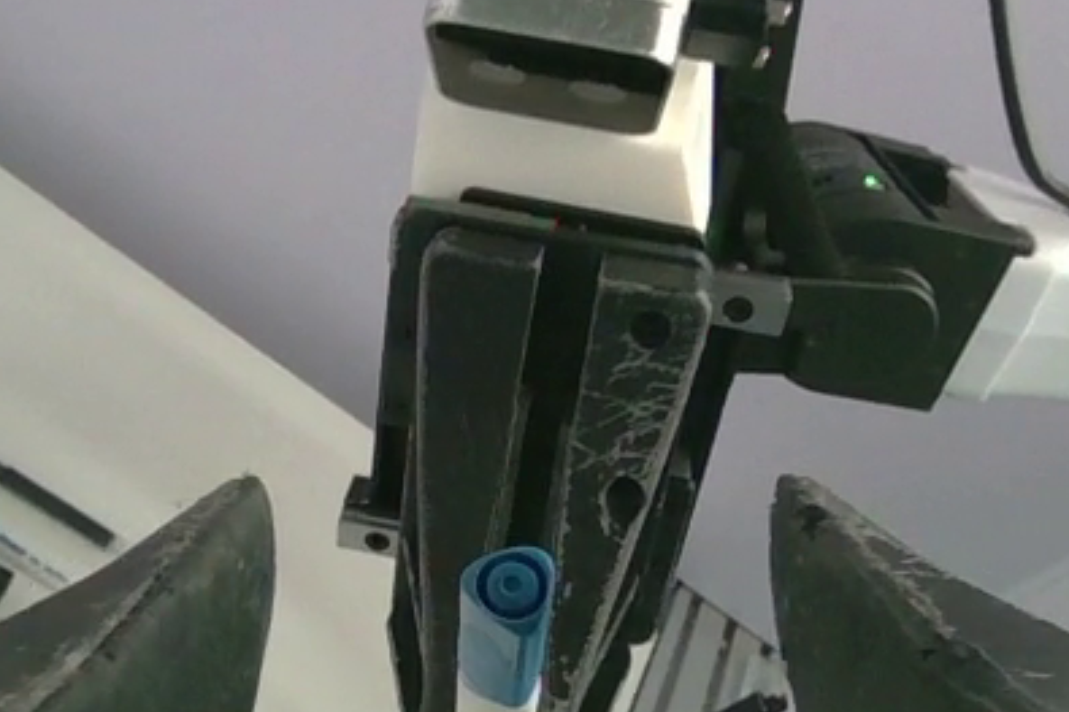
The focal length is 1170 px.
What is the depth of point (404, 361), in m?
0.23
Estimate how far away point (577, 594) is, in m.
0.21
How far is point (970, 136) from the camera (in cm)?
68.8
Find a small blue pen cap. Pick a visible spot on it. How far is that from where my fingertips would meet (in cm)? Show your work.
Where the fingertips would meet: at (521, 500), depth: about 14.9 cm
Small blue pen cap: at (515, 575), depth: about 16.2 cm
Forward = object depth - fingertip depth = 16.2 - 14.9 = 1.3 cm
Right of the fingertips: about -0.1 cm
Down from the fingertips: about 1.2 cm
Total distance = sqrt(forward^2 + right^2 + down^2) = sqrt(1.3^2 + (-0.1)^2 + 1.2^2) = 1.8 cm
